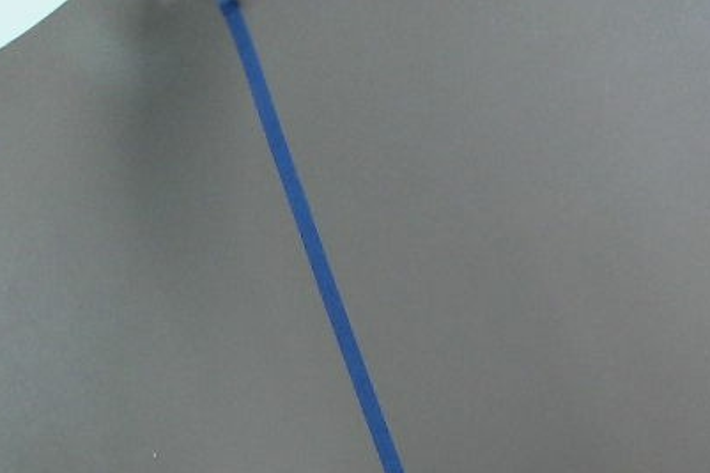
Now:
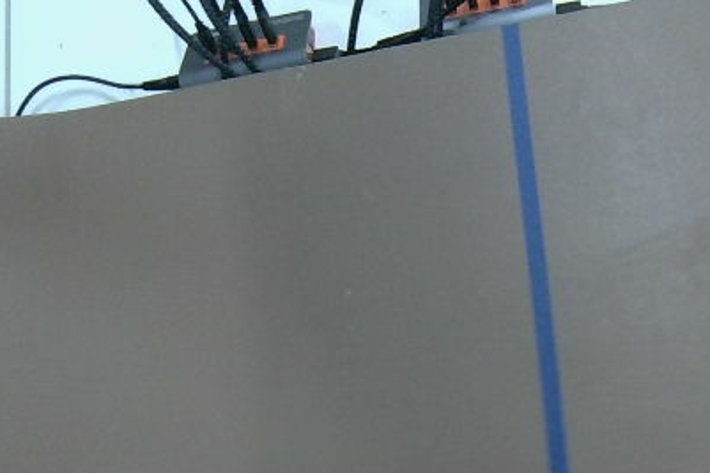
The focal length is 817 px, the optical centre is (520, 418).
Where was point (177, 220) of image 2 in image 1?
out of view
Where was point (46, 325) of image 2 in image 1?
[501, 89]
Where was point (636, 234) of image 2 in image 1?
out of view
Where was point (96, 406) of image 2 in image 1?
[587, 150]
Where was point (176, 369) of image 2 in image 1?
[661, 83]
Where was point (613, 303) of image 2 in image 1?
out of view
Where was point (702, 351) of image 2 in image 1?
out of view
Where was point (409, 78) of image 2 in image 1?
out of view
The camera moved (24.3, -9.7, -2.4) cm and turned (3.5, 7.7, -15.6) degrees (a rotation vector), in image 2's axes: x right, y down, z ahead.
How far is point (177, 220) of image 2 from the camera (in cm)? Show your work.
Match in image 1: out of view, so can't triangulate
Estimated depth ≈ 46.3 cm
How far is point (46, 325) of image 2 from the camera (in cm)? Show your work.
Match in image 1: (501, 89)
Lens distortion: small
Without the rotation = (501, 89) rotated by (-3.5, -7.7, 15.6) degrees = (475, 136)
Disparity in x = 475 - 46 = 429 px
Pixels from centre = 475 - 520 = -45 px
Depth = (focal length · move right - pixels from centre · move ahead) / disparity = (817 · 24.3 - (-45) · (-2.4)) / 429 = (19853.1 - 108) / 429 = 19745.1 / 429 = 46.0 cm
